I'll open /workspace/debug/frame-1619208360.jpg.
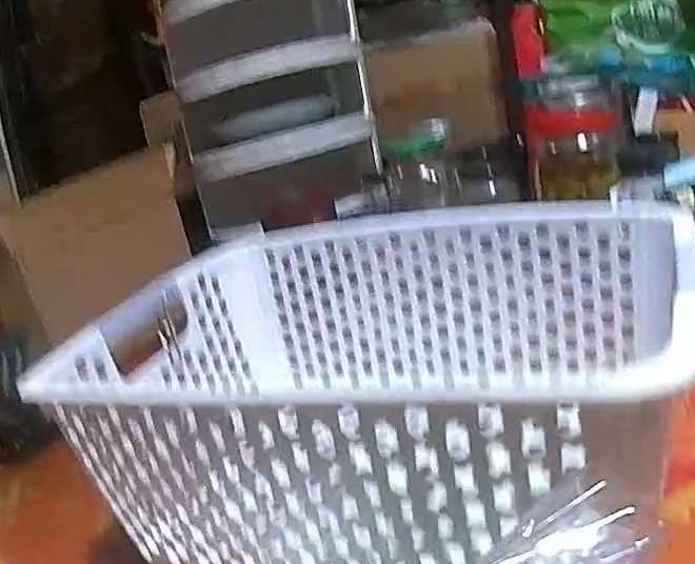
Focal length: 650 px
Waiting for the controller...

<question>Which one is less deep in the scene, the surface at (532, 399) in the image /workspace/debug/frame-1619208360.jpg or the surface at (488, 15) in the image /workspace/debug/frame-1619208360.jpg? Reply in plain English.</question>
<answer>Looking at the surface at (532, 399) in the image /workspace/debug/frame-1619208360.jpg and the surface at (488, 15) in the image /workspace/debug/frame-1619208360.jpg, what sits nearer the lens is the surface at (532, 399) in the image /workspace/debug/frame-1619208360.jpg.</answer>
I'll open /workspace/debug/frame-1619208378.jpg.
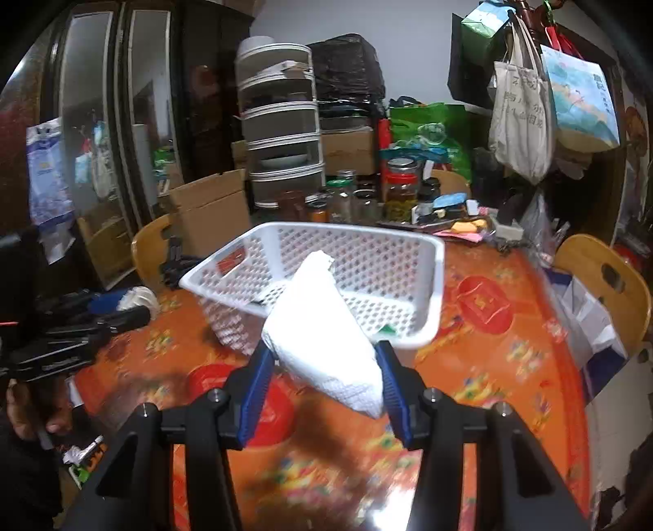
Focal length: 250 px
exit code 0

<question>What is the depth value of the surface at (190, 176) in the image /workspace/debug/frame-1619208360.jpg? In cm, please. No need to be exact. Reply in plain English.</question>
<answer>The surface at (190, 176) in the image /workspace/debug/frame-1619208360.jpg is at a depth of 83 cm.</answer>
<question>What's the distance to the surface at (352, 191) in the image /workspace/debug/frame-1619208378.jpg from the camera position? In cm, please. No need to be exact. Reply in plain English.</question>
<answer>The camera sees the surface at (352, 191) in the image /workspace/debug/frame-1619208378.jpg at a depth of 60 cm.</answer>
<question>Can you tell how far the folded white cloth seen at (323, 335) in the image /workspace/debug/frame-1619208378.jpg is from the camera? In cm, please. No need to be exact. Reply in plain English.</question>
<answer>The range from the camera to the folded white cloth seen at (323, 335) in the image /workspace/debug/frame-1619208378.jpg is 11 cm.</answer>
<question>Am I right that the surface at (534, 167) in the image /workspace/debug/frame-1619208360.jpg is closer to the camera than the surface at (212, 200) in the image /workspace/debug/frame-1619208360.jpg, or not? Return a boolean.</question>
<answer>True</answer>
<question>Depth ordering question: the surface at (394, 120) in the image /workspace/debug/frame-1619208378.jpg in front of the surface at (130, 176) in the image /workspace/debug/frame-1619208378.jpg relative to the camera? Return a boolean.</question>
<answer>False</answer>
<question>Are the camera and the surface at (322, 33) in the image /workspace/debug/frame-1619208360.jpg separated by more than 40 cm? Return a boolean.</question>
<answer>True</answer>
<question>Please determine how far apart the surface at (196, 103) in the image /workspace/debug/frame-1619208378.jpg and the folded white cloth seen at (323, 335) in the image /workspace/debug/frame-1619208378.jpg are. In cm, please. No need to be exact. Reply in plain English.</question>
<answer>In the real scene, the surface at (196, 103) in the image /workspace/debug/frame-1619208378.jpg and the folded white cloth seen at (323, 335) in the image /workspace/debug/frame-1619208378.jpg are separated by 130 cm, point to point.</answer>
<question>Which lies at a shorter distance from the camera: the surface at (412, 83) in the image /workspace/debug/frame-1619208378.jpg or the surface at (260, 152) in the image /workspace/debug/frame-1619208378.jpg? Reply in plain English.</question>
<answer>The nearer to the camera, of the surface at (412, 83) in the image /workspace/debug/frame-1619208378.jpg and the surface at (260, 152) in the image /workspace/debug/frame-1619208378.jpg, is the surface at (260, 152) in the image /workspace/debug/frame-1619208378.jpg.</answer>
